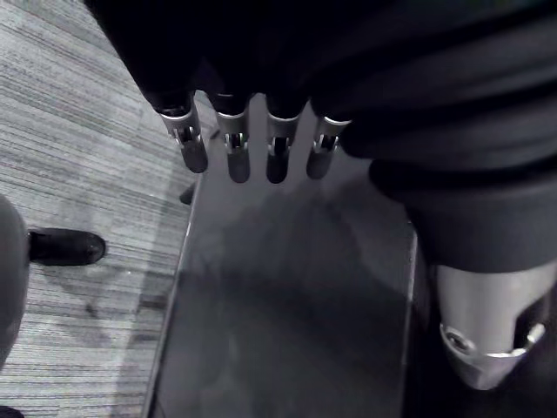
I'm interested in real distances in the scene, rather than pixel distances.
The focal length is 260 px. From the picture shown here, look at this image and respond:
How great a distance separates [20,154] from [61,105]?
0.399 feet

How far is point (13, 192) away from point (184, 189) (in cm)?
29.2

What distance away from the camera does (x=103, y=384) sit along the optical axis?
1.689ft

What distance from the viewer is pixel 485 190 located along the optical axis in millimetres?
53

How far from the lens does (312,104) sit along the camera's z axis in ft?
0.237

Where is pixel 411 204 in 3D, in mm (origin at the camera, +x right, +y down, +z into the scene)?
(32, -3, 66)

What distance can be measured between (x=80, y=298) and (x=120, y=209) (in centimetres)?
18.4

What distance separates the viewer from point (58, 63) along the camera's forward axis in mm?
517

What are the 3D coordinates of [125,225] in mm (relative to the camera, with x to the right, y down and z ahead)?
(-331, 17, 541)

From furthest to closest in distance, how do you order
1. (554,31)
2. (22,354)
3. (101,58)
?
(101,58), (22,354), (554,31)

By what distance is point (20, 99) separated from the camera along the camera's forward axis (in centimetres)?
46.8

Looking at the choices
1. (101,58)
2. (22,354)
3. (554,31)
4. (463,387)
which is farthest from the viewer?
(101,58)

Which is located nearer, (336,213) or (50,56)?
(336,213)

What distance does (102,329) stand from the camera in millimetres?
513

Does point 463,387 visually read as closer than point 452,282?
No

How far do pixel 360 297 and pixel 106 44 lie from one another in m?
0.743

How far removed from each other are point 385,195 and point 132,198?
594 millimetres

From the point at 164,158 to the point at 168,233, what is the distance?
173 mm

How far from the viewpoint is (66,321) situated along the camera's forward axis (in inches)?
19.08

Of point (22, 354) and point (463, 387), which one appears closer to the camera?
point (463, 387)

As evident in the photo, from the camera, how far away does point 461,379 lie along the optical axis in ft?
0.307

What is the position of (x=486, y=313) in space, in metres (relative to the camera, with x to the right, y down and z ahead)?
(0.049, 0.024, 0.063)

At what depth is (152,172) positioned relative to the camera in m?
0.577
